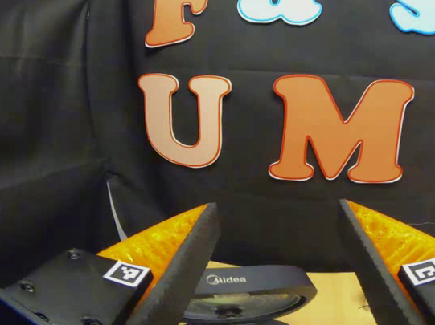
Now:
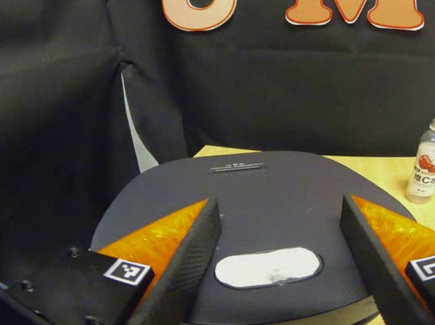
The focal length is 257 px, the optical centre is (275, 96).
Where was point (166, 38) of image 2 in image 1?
[151, 159]
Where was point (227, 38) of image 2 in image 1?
[212, 178]
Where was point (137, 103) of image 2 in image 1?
[124, 208]
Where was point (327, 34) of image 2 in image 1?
[307, 186]
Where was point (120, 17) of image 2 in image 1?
[104, 126]
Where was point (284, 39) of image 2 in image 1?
[266, 187]
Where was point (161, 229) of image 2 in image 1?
on the gripper
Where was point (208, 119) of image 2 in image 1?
hidden
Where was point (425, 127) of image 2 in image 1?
hidden
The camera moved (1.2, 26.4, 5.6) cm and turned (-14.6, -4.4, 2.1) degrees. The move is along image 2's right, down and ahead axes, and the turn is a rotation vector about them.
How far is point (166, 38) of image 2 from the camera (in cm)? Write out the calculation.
Match in image 1: (151, 159)
Lens distortion: too large to triangulate
Depth by eye ≈ 78.6 cm
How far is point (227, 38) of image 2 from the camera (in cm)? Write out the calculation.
Match in image 1: (212, 178)
Lens distortion: too large to triangulate
Depth by eye ≈ 67.0 cm
